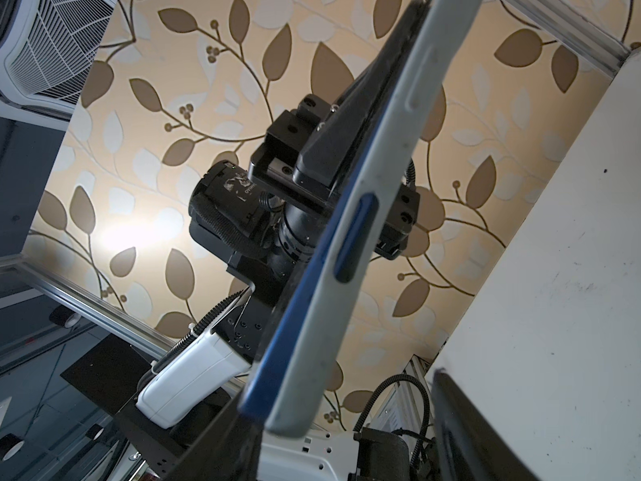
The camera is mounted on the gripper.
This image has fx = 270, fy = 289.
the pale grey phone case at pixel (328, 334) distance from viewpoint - 6.6 cm
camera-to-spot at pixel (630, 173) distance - 33.3 cm
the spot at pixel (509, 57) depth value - 52.9 cm
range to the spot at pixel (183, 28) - 60.2 cm
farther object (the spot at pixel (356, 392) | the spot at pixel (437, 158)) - the spot at pixel (356, 392)
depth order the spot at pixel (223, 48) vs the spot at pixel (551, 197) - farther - the spot at pixel (223, 48)
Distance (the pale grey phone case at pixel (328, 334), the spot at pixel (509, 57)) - 72.3 cm
